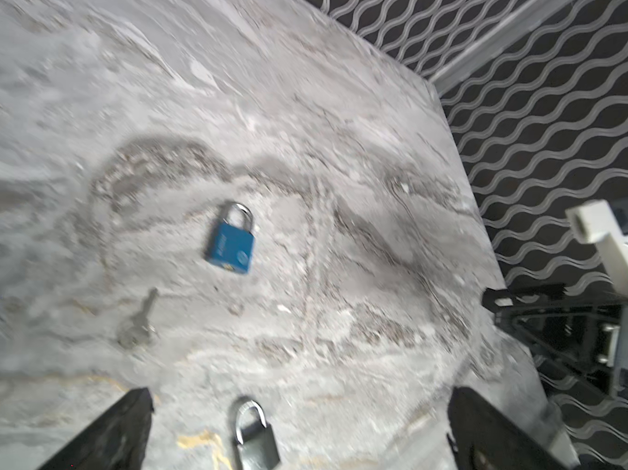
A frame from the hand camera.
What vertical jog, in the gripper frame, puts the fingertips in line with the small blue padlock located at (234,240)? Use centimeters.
Down 4.4 cm.

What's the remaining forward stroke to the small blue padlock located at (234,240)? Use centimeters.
Roughly 18.2 cm.

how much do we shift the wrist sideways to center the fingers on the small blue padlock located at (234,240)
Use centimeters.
Left 5.7 cm.

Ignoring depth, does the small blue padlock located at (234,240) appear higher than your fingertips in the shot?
Yes.

